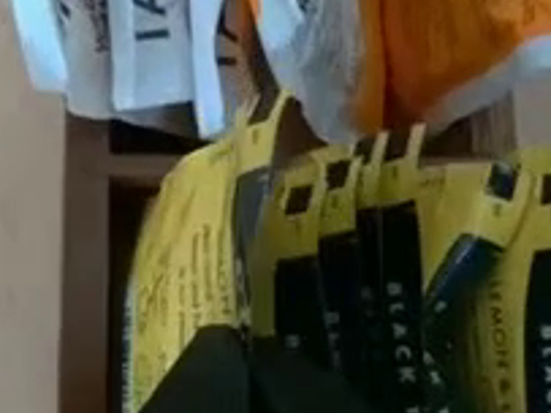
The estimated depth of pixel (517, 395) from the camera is 12.3 centimeters.
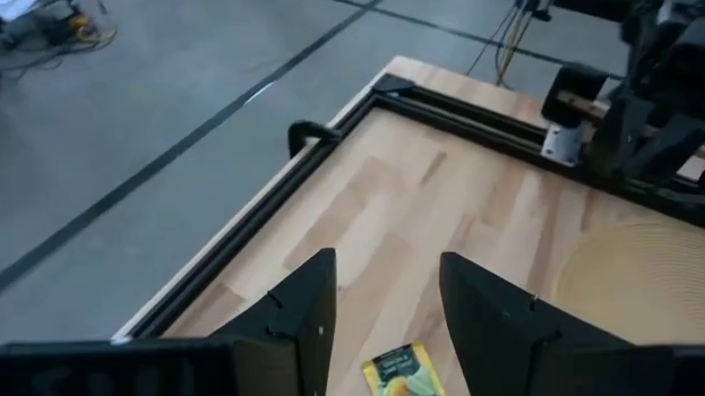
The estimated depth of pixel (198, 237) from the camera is 150.9 centimeters.
